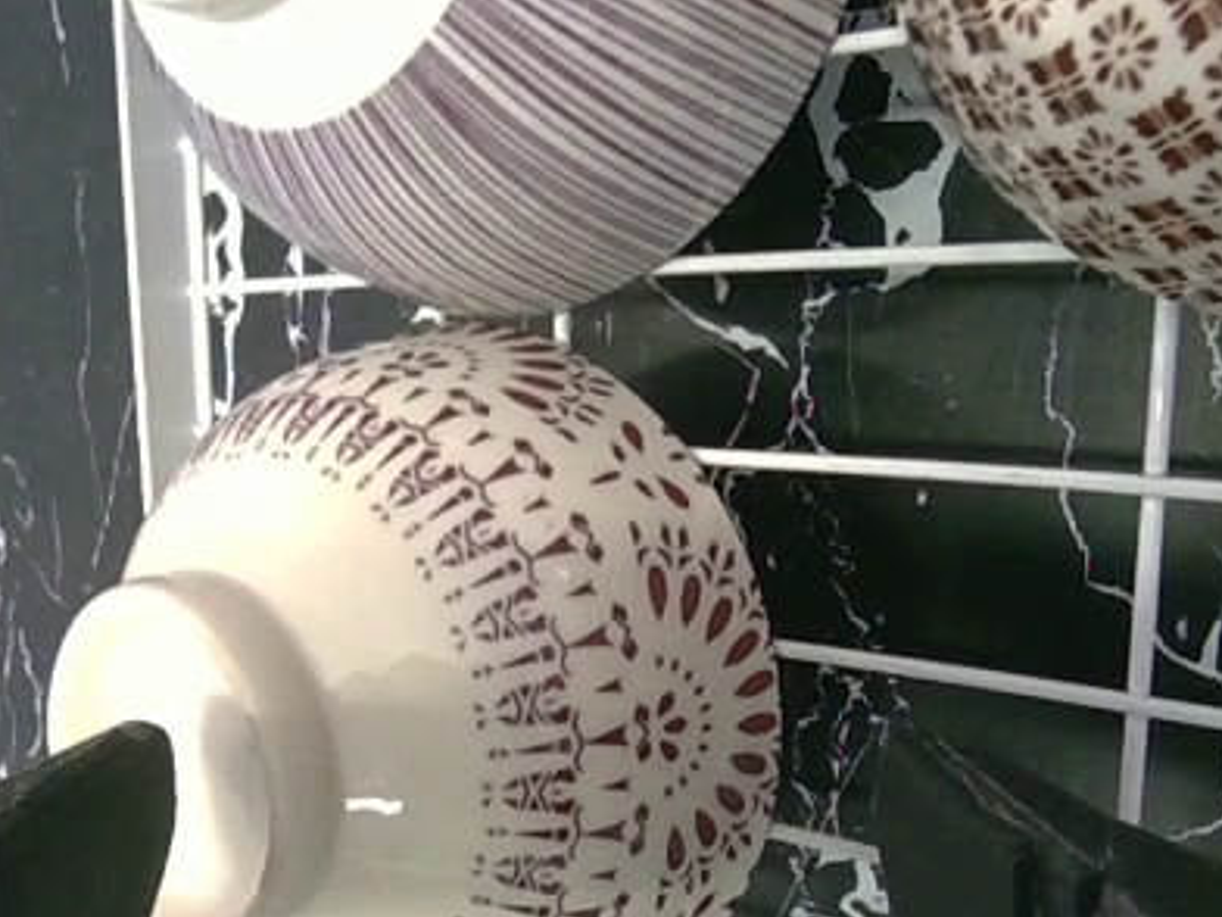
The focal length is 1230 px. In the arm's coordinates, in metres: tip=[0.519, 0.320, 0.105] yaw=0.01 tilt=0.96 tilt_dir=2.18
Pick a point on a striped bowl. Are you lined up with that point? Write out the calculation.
Striped bowl: pixel (487, 73)
Where the gripper would land if it went straight down: (524, 745)
Error right in the picture ≈ 0.000 m
Error up in the picture ≈ 0.077 m
Picture right, in the arm's axes = (cos(yaw), sin(yaw)) = (cos(0.01), sin(0.01)) = (1.000, 0.010)
Picture up, in the arm's axes = (-sin(yaw), cos(yaw)) = (-0.010, 1.000)
Move = error right × picture right + error up × picture up = 0.000 × (1.000, 0.010) + 0.077 × (-0.010, 1.000) = (-0.001, 0.077) m
New position = tip + move = (0.519, 0.320) + (-0.001, 0.077) = (0.518, 0.397) m
Length of the move = √((-0.001)² + 0.077²) = 0.077 m
Lined up (within 0.02 m)? 0.077 ≥ 0.02, so no
